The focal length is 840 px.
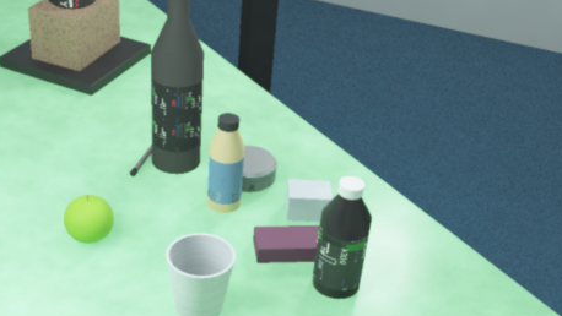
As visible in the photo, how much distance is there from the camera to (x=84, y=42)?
1468 millimetres

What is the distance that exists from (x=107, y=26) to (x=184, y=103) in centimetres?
39.9

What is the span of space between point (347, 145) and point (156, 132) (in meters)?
1.528

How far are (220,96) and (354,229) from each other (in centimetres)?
55.1

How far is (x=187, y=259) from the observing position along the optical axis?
3.384 feet

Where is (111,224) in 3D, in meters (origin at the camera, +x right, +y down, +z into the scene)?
(-0.226, 0.089, 1.110)

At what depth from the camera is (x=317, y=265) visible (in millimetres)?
1068

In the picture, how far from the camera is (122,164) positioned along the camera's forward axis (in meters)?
1.286

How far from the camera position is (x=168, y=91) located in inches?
47.20

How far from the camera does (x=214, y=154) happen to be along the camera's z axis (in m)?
1.159

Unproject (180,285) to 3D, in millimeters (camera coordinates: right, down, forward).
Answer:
(-117, 150, 977)

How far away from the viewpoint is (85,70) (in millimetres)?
1486

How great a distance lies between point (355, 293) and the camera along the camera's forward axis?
1.083 m

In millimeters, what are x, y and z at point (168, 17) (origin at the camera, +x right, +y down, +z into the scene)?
(-155, -194, 1167)

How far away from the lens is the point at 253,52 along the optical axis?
2.685 meters
